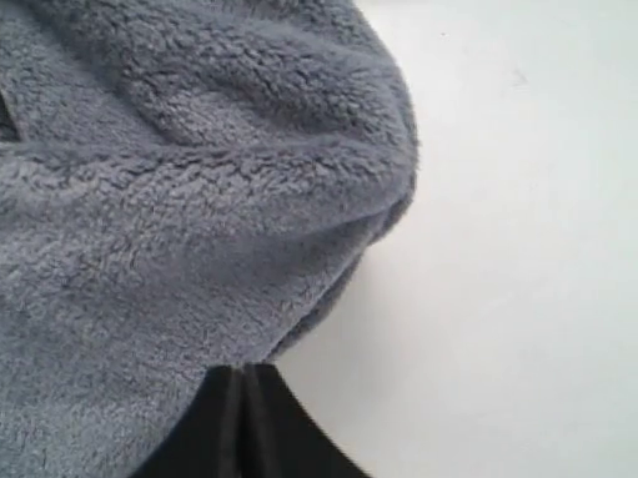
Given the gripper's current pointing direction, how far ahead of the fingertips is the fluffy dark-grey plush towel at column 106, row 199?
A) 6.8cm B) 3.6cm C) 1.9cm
B
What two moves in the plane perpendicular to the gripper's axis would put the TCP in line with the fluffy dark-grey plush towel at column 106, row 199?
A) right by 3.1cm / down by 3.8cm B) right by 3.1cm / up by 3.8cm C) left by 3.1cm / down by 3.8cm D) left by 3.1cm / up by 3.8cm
D
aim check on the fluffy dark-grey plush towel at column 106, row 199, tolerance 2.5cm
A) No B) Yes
A
